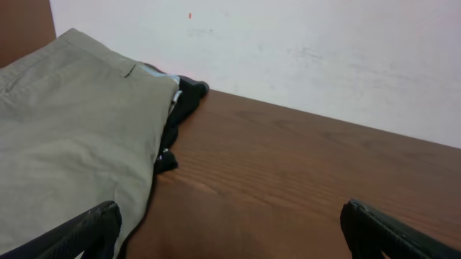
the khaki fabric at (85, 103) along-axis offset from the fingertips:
26 centimetres
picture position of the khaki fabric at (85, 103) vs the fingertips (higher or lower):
higher
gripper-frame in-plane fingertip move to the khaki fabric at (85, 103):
left by 22 centimetres and down by 5 centimetres
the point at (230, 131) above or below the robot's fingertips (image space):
above
